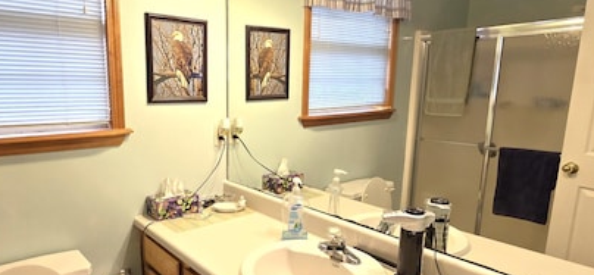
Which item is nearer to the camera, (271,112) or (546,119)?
(546,119)

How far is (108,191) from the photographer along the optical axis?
5.51 feet

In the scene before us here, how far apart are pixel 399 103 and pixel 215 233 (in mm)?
910

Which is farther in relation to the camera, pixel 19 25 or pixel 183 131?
pixel 183 131

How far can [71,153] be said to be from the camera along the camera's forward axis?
1.55 meters

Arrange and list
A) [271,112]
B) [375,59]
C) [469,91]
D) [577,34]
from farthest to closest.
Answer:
[271,112] > [375,59] > [469,91] > [577,34]

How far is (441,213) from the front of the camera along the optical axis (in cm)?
137

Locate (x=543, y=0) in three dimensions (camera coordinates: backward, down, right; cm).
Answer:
(-117, -36, 64)

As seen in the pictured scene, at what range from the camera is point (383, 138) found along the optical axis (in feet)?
5.24

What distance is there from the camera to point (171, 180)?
1.88m

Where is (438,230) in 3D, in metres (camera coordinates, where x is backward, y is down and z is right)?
(-1.35, 0.31, 0.45)

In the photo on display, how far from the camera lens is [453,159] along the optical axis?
1.41 m

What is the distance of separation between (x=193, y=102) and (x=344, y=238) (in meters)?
0.99

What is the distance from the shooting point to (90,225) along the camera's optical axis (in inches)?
64.5

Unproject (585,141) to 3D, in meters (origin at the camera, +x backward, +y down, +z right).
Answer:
(-1.13, 0.02, 0.72)

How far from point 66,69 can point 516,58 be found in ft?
5.31

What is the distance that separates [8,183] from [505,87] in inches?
70.7

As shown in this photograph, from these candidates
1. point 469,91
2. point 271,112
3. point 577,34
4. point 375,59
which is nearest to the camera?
point 577,34

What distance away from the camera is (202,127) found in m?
1.99

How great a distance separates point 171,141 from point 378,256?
109cm

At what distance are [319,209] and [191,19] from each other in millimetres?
1091

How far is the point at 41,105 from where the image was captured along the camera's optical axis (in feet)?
4.87

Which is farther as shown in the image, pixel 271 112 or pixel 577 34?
pixel 271 112
